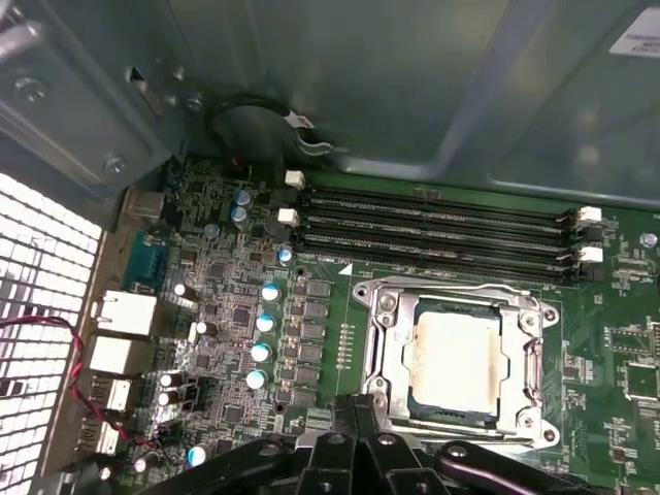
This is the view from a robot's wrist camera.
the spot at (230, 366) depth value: 200mm
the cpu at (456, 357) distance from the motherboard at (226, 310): 114mm
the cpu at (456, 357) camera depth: 192mm
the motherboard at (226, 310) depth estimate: 206mm
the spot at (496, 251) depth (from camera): 211mm
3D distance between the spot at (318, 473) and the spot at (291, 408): 111mm
